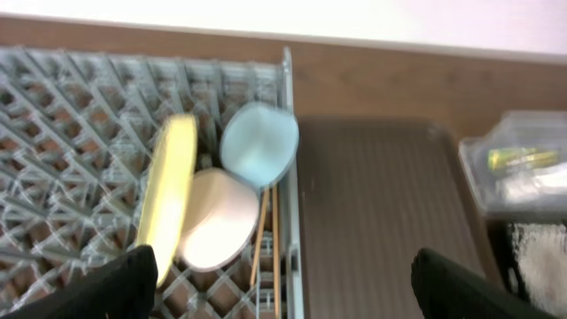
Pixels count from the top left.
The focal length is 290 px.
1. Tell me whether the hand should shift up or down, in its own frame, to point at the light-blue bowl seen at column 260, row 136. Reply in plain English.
Move down.
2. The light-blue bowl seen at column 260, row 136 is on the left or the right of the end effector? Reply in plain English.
Left for the light-blue bowl.
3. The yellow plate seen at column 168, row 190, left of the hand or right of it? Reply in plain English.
I'd say left.
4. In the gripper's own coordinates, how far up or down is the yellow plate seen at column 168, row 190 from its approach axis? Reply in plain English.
Shift 54 mm down.
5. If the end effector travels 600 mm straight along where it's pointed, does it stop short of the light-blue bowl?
no
